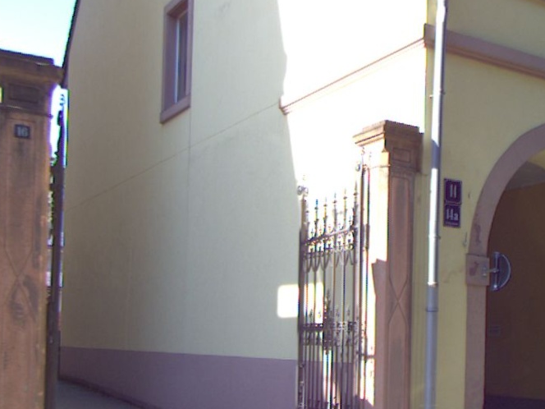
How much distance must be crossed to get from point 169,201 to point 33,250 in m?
7.94

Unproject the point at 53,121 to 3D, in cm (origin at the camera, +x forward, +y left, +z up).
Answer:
(679, 175, 62)

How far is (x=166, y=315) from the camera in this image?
14201 millimetres

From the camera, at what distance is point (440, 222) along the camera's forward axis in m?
8.36

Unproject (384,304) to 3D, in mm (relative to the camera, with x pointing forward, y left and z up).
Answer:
(7835, -1109, -940)

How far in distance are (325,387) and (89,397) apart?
25.1 feet

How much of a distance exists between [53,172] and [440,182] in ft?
12.5

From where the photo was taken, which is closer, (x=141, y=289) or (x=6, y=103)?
(x=6, y=103)

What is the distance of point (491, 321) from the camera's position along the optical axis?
43.3 ft

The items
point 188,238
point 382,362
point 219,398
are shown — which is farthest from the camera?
point 188,238

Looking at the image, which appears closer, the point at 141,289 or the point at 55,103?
the point at 55,103

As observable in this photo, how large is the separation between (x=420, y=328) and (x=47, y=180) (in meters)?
3.78

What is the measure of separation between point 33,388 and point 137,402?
828 cm

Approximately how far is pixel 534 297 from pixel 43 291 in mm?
8300

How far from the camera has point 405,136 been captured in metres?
8.17

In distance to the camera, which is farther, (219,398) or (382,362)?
(219,398)

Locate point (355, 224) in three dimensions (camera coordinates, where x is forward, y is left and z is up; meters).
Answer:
(8.10, -0.84, -0.20)

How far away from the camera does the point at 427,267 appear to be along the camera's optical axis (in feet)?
26.4

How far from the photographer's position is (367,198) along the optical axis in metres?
8.05

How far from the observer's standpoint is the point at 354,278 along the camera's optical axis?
8.05m

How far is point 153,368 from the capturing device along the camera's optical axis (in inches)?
572

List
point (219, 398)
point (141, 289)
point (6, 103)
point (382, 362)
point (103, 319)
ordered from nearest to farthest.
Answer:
point (6, 103) < point (382, 362) < point (219, 398) < point (141, 289) < point (103, 319)

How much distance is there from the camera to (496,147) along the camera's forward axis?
28.9 ft
